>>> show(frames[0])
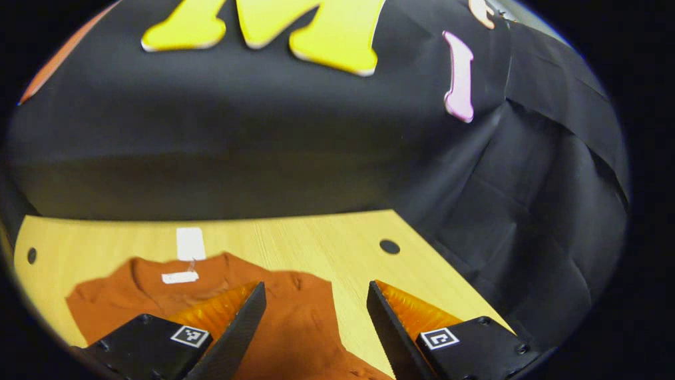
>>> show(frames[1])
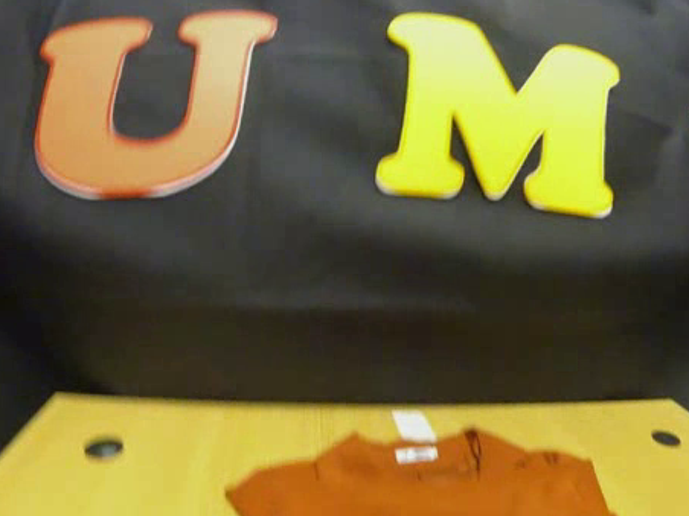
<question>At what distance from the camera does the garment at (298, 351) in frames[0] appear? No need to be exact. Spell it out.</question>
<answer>twenty centimetres</answer>
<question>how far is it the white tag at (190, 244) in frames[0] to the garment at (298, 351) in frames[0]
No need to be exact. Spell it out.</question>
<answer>twenty-nine centimetres</answer>
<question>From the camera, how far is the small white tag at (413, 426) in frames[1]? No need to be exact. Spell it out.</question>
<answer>sixty-one centimetres</answer>
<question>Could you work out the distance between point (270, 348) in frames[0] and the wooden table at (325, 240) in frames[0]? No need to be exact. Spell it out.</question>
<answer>twenty-eight centimetres</answer>
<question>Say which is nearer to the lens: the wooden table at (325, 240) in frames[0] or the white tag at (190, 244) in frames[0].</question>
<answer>the white tag</answer>
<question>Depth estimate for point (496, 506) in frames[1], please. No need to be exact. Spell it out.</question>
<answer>forty-two centimetres</answer>
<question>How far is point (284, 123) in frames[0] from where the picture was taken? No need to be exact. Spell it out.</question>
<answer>thirty-two centimetres</answer>
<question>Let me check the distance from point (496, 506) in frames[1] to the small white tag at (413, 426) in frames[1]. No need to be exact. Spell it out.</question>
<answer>twenty centimetres</answer>
